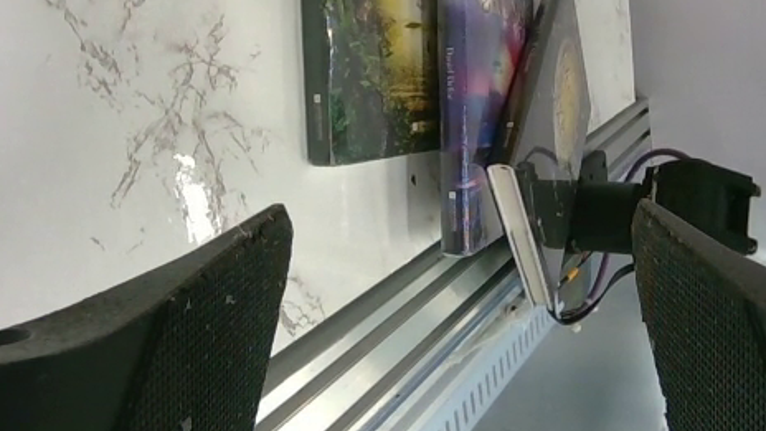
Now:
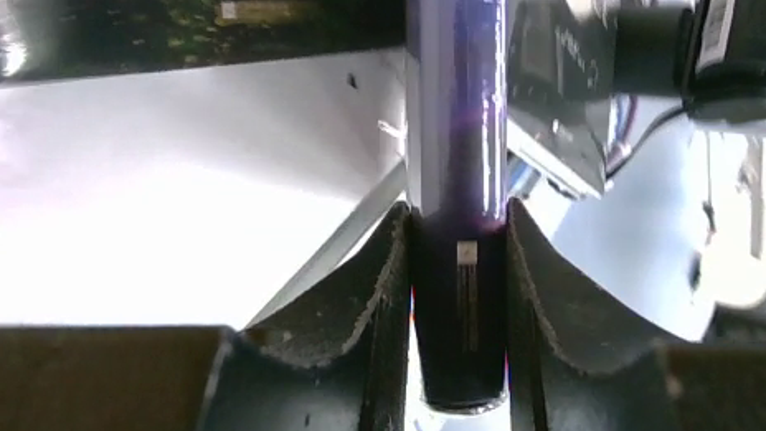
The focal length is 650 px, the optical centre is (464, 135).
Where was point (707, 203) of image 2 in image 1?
hidden
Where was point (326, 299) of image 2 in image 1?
on the gripper
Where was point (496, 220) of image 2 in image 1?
moved
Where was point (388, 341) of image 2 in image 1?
on the gripper
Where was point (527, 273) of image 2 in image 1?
on the gripper
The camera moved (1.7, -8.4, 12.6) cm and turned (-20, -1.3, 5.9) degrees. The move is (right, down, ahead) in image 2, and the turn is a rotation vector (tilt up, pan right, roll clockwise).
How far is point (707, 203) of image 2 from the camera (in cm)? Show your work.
Same point in image 1: hidden, so can't triangulate
Estimated depth ≈ 88.4 cm
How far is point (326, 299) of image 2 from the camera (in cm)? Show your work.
Same point in image 1: it moves with the camera, so can't triangulate
Estimated depth ≈ 9.1 cm
